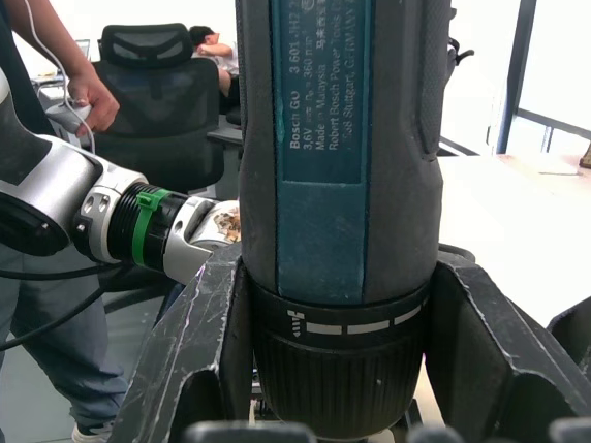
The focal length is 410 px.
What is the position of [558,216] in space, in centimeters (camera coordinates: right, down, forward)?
(29.0, -0.6, 43.8)

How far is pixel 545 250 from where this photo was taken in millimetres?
368

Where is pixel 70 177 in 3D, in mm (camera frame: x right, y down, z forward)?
(-141, -28, 257)

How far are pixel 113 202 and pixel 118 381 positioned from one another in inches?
31.44

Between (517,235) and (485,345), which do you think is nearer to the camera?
(485,345)

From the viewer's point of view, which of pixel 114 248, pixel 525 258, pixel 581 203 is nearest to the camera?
pixel 114 248

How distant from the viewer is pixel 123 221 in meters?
0.26

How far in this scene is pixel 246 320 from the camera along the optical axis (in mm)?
76

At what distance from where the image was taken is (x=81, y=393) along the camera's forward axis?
86.7cm

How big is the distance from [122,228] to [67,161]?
56 mm

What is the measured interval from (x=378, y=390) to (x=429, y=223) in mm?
34

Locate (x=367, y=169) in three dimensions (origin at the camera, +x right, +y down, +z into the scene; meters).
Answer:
(0.011, -0.008, 0.063)

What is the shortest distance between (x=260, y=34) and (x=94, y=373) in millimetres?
968

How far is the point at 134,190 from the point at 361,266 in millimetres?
229

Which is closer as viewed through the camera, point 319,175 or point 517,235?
point 319,175

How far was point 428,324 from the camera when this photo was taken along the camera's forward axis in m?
0.08

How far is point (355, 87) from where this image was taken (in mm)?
60

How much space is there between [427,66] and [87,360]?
3.108 ft

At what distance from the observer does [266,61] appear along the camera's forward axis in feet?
0.20

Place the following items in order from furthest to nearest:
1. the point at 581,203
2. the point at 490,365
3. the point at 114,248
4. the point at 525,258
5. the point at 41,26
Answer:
the point at 41,26 > the point at 581,203 > the point at 525,258 > the point at 114,248 > the point at 490,365

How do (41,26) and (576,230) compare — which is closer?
(576,230)

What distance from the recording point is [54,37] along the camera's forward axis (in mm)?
684

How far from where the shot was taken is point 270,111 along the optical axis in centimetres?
6.3
